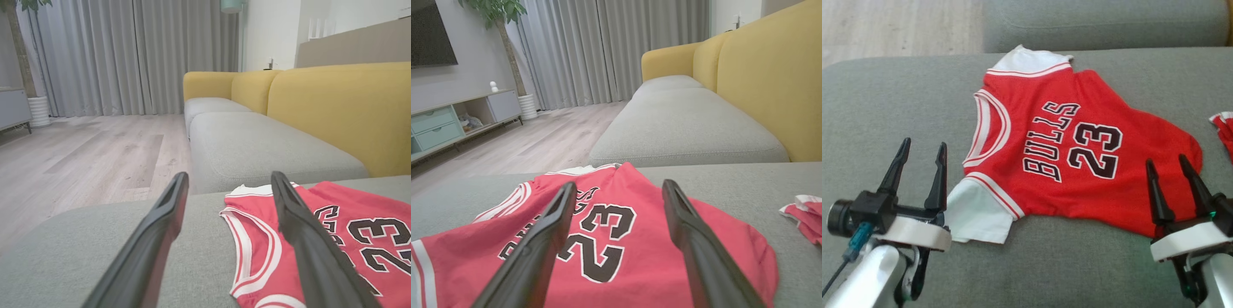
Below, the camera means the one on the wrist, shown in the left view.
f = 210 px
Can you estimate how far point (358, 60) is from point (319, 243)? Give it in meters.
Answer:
1.41 m
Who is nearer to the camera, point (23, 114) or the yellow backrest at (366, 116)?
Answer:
the yellow backrest at (366, 116)
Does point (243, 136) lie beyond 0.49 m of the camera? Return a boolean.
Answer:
true
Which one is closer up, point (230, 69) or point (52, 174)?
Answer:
point (52, 174)
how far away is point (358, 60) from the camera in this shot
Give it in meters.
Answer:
1.07 m
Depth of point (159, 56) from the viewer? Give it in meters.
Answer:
3.33 m
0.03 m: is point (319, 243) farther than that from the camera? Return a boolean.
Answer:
true
